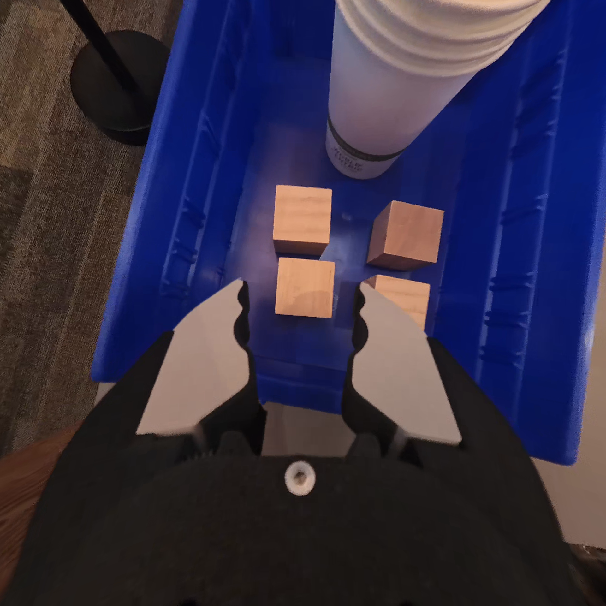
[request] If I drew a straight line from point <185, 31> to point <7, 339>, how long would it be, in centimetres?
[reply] 128.7
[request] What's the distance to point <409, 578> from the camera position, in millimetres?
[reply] 38
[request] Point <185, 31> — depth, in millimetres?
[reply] 115
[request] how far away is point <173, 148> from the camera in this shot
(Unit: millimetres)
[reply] 121
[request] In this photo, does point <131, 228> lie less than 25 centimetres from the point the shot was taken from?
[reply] yep
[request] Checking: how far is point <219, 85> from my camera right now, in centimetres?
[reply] 14.8
